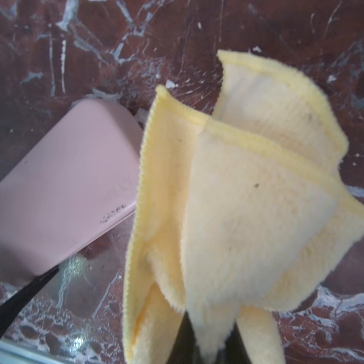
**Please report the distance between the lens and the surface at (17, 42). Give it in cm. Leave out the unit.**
16.3

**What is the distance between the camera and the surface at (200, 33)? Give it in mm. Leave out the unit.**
126

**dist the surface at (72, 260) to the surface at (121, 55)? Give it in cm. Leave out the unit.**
17.3

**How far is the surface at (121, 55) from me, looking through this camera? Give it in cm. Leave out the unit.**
14.4

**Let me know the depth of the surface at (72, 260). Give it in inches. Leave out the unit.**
8.2

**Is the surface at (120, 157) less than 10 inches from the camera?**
Yes.

